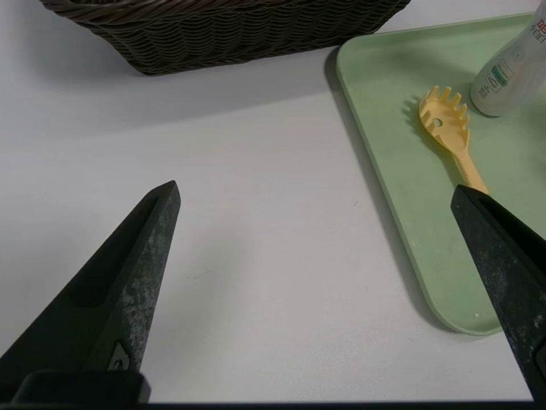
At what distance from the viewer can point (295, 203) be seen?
28.2cm

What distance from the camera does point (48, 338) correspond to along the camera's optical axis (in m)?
0.068

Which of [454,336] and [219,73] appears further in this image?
[219,73]

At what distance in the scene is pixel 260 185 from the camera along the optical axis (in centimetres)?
28.6

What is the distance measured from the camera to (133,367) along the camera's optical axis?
8.4 centimetres

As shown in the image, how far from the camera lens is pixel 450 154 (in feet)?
0.997

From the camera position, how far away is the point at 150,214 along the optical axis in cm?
10.5

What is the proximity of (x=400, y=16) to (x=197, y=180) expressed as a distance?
0.880 ft

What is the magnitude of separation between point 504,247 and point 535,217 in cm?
24.8

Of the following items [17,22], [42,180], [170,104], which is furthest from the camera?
[17,22]

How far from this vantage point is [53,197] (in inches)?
10.77

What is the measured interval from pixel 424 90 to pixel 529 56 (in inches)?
3.36

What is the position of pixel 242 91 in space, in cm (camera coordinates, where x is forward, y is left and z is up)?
(32.0, 2.6, 9.8)

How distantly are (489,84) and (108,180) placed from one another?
31.7 cm

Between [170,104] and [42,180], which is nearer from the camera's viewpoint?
[42,180]

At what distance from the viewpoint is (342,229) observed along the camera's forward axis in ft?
0.905

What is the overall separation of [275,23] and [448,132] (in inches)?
6.56

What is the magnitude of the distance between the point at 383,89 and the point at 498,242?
0.262 m

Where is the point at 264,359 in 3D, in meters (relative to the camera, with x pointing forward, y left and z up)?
(0.239, 0.006, -0.100)

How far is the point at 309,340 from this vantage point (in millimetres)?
244

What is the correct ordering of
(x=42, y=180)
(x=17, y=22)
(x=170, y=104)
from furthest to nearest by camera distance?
(x=17, y=22)
(x=170, y=104)
(x=42, y=180)

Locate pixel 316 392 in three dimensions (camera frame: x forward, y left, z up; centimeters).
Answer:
(23.2, -2.8, -12.0)

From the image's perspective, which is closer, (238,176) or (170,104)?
(238,176)
